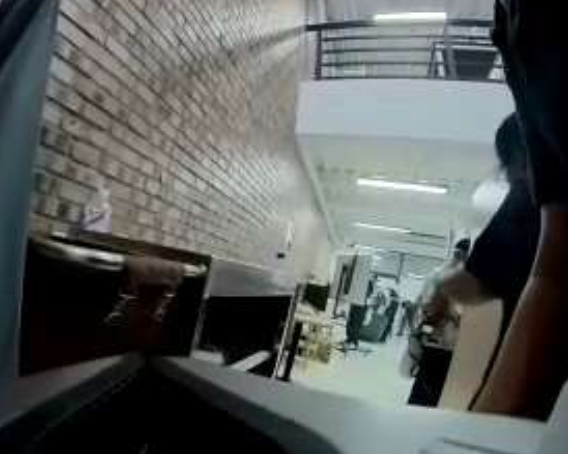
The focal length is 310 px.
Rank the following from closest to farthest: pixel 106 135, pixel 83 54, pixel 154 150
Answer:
pixel 83 54 → pixel 106 135 → pixel 154 150

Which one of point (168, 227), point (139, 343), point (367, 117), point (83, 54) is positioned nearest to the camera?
point (139, 343)

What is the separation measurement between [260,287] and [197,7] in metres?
1.273

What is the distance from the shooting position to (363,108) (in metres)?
3.200

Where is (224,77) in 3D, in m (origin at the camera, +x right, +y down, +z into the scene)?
(-0.272, -0.805, 1.588)

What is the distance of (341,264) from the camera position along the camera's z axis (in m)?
5.885

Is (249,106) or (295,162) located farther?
(295,162)

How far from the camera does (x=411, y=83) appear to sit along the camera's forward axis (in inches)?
123.03

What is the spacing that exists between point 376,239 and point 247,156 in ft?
15.654

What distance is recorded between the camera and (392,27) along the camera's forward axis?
11.704 ft

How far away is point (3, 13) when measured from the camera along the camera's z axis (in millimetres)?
173

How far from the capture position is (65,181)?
2.232 ft

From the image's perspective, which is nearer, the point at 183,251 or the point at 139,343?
the point at 139,343

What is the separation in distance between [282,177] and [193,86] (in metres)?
1.842

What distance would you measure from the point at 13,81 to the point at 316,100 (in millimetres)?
3413

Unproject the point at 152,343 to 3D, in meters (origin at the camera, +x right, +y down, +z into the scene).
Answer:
(-0.213, 0.208, 0.496)

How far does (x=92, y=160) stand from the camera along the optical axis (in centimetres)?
76.8

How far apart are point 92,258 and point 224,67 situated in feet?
5.036

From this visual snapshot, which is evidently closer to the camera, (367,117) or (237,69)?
(237,69)

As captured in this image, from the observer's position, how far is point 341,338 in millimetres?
5854

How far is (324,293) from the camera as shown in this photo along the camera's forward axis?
556.0cm

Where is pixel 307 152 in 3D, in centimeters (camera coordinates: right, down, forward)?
(30.7, -88.4, 389.0)

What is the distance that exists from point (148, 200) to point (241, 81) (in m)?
1.111
